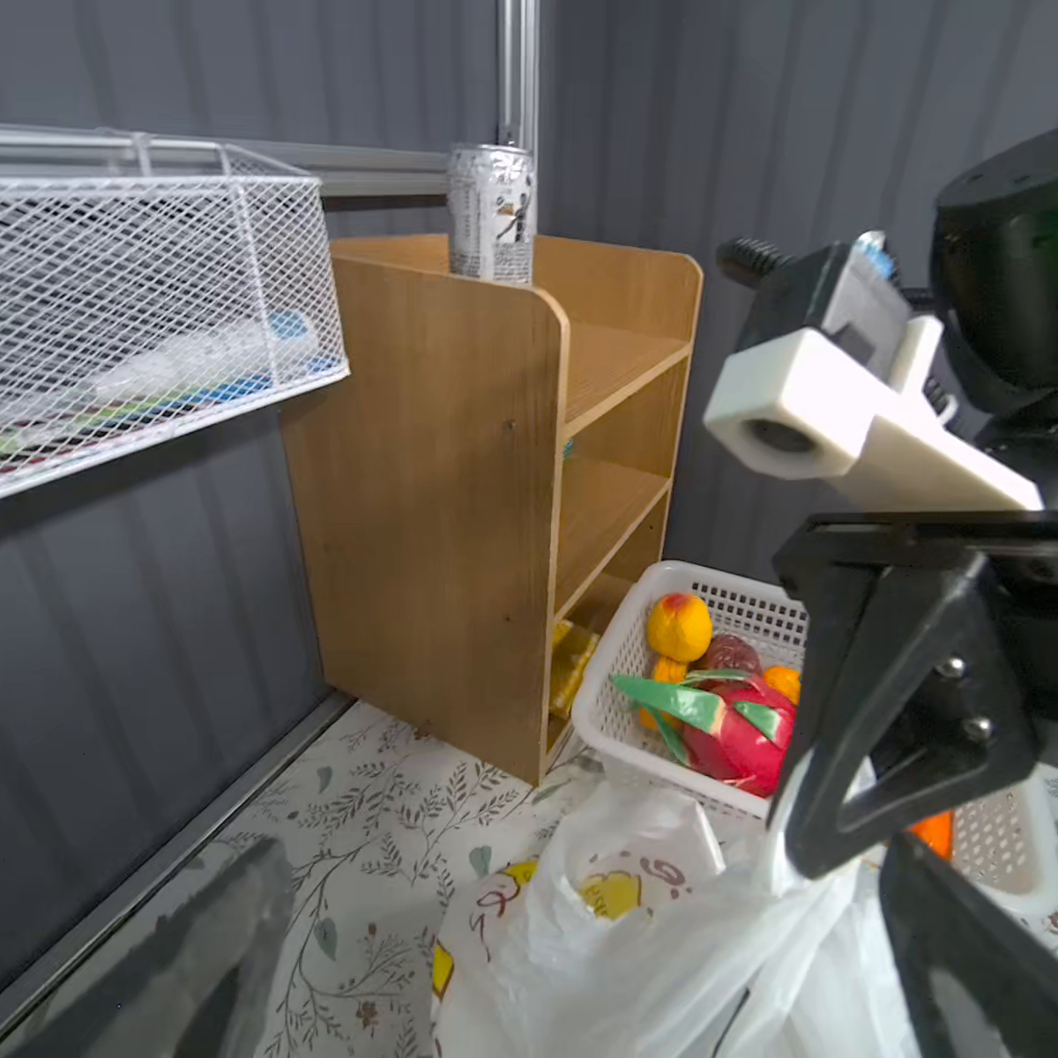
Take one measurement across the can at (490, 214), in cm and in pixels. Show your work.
True size ≈ 5.1 cm
Endpoints: (450, 214), (530, 214)
Size in pixels = 530 - 450 = 80 px
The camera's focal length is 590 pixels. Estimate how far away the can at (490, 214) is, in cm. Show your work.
Depth = focal length × true size / size in pixels = 590 × 5.1 / 80 = 37.6 cm
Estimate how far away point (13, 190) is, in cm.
21.9
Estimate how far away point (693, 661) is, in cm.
61.5
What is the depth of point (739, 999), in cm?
17.2
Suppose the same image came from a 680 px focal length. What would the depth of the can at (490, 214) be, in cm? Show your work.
Depth = focal length × true size / size in pixels = 680 × 5.1 / 80 = 43.3 cm
